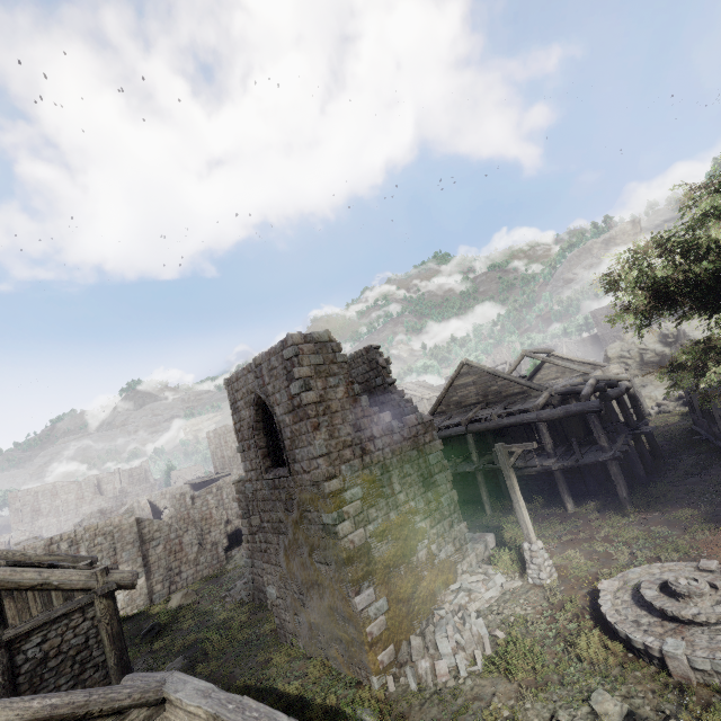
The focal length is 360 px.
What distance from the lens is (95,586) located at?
435 inches

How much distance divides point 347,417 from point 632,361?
121 ft

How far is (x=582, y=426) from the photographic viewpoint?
20531mm

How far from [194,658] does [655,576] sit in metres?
17.5

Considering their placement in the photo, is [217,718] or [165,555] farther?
[165,555]

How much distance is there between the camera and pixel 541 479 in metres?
20.5

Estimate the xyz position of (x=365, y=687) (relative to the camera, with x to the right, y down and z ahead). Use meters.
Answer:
(0.14, 9.11, 10.04)

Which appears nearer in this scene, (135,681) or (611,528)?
(135,681)

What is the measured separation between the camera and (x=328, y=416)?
39.1 ft

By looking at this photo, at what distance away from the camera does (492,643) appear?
10.4m

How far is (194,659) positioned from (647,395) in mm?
37640

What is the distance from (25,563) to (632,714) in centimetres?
1571

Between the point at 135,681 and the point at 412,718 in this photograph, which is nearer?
the point at 135,681

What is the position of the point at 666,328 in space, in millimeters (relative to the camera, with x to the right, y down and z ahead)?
(29324, -3078, 34562)

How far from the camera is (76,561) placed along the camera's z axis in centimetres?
1436

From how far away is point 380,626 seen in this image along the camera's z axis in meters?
10.8

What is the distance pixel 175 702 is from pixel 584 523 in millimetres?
16235

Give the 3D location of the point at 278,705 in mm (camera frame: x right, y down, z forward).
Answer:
(-2400, 10147, 10594)

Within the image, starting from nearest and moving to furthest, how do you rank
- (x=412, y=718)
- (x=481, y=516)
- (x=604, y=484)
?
(x=412, y=718), (x=604, y=484), (x=481, y=516)

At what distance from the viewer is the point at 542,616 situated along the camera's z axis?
10852mm

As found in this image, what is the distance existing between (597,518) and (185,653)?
63.4 feet

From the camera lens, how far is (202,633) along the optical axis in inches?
675

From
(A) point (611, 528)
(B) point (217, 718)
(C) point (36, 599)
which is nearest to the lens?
(B) point (217, 718)
